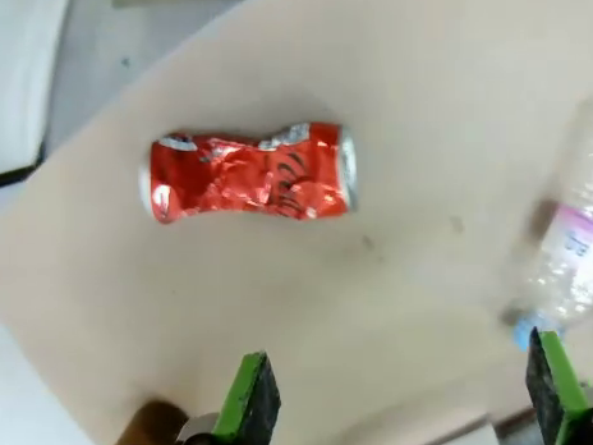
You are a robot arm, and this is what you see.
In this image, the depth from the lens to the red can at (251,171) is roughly 26cm.
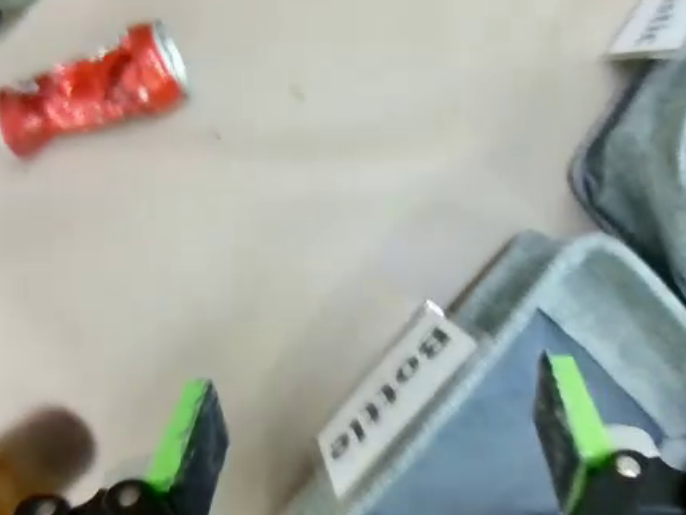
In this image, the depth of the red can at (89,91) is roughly 31cm.
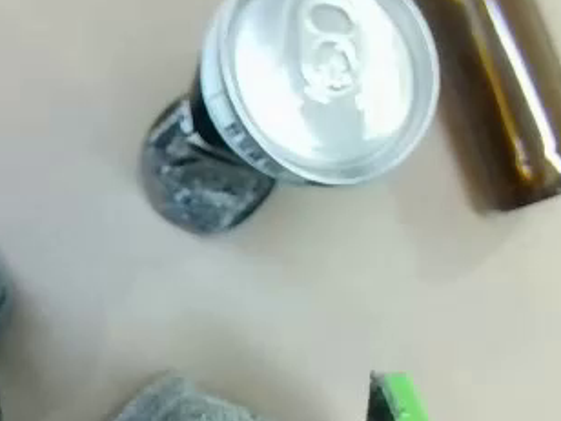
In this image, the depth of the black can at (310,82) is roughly 15cm.
